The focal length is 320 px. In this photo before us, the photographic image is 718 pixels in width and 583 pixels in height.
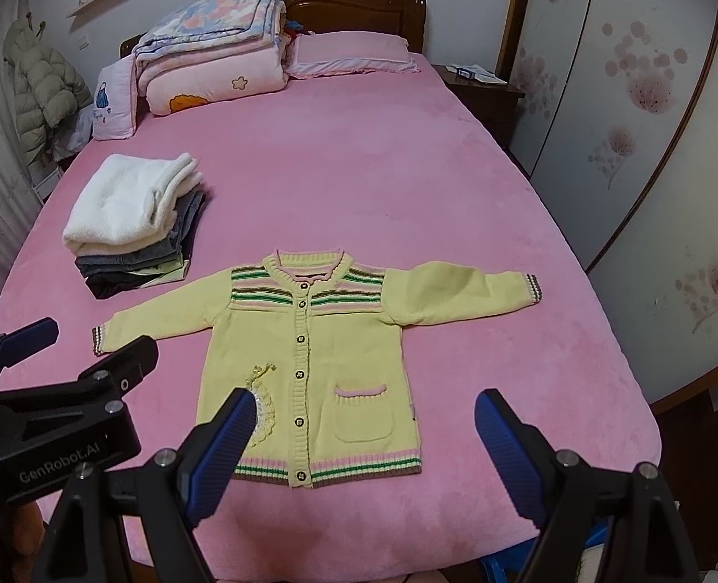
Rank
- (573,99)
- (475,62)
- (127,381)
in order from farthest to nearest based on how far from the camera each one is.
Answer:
(475,62) > (573,99) > (127,381)

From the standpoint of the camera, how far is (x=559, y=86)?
1.124 meters

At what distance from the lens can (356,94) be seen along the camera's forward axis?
1050 mm

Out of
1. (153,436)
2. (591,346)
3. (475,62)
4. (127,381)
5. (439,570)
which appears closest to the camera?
(127,381)

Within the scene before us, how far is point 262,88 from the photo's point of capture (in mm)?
1051

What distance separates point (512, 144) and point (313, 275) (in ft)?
5.928

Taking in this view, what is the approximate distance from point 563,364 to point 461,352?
186 millimetres

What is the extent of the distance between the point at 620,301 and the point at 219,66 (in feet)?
6.129

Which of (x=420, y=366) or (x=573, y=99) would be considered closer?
(x=420, y=366)

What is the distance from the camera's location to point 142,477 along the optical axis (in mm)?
62

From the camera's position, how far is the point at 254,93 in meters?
1.060

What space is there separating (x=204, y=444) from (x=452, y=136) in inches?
39.22

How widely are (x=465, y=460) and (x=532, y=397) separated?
0.145 meters

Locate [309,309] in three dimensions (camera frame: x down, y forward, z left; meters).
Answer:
(0.028, 0.506, 0.079)

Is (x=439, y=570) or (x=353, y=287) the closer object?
(x=439, y=570)

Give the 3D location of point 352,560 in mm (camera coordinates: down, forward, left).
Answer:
(323, 282, 10)

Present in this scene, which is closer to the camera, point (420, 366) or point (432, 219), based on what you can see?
point (420, 366)

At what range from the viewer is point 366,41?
3.951 ft

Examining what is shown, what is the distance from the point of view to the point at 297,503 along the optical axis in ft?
1.069

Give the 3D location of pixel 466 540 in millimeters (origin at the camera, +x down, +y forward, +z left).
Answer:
(312, 294, -134)

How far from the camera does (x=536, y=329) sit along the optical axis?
1.564 ft

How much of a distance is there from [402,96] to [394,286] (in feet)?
2.984

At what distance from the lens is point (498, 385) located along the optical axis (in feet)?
1.383
